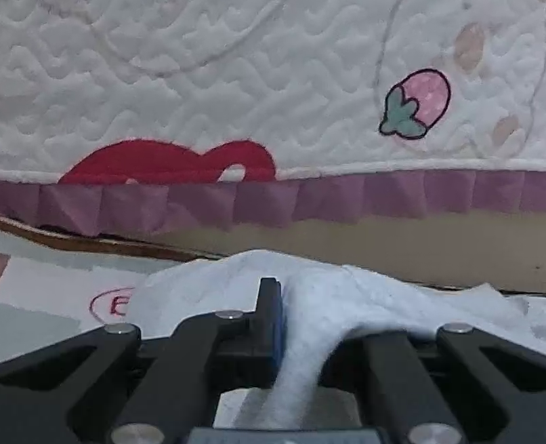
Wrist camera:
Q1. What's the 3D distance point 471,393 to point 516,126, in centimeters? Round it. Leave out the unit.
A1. 47

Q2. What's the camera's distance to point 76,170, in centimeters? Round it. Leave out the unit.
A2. 43

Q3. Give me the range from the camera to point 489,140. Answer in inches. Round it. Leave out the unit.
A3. 19

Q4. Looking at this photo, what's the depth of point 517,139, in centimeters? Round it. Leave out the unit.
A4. 48

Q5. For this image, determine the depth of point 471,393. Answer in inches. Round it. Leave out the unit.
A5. 3

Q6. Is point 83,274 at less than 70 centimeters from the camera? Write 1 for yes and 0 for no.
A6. 1

